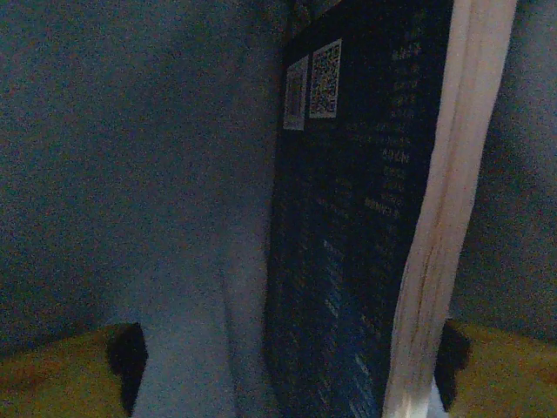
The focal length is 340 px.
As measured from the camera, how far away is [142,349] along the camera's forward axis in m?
0.09

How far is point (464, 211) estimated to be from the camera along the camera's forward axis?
0.07m

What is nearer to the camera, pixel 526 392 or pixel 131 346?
pixel 526 392

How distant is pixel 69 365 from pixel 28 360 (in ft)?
0.04

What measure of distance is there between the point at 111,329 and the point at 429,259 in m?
0.08

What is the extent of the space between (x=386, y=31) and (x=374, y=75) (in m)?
0.01

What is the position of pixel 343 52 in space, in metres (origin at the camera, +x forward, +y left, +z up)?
(0.107, -0.020, 0.050)

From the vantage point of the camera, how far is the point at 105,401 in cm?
7.5

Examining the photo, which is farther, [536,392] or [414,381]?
[414,381]

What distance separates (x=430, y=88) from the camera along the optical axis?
0.07 m

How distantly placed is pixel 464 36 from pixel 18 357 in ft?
0.36

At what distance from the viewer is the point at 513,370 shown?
0.209 feet

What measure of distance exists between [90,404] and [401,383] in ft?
0.23

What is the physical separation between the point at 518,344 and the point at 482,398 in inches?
0.54

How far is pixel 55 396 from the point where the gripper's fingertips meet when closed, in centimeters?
5.3

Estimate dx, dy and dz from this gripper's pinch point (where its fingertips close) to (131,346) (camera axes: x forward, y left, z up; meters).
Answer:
(-0.006, 0.039, 0.000)

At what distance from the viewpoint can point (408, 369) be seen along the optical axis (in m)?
0.08

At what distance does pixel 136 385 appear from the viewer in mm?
90

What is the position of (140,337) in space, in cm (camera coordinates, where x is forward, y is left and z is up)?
(9.1, 3.7, -3.3)

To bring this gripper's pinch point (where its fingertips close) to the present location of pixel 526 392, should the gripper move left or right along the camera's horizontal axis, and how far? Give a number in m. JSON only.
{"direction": "right", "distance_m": 0.040}

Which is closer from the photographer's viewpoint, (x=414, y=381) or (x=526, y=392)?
(x=526, y=392)

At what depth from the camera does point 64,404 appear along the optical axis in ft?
0.20

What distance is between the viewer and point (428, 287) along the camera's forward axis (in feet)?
0.25

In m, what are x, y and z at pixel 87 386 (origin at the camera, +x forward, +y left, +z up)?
(0.068, 0.038, -0.035)
